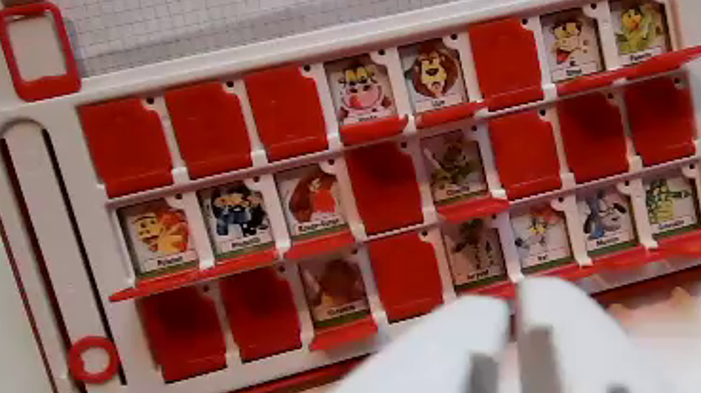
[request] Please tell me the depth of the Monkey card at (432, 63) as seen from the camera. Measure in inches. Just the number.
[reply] 10.9
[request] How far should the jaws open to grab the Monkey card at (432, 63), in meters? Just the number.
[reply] 0.023
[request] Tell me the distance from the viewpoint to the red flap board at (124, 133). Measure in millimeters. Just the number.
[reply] 258
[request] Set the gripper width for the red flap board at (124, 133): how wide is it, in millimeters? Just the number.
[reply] 28
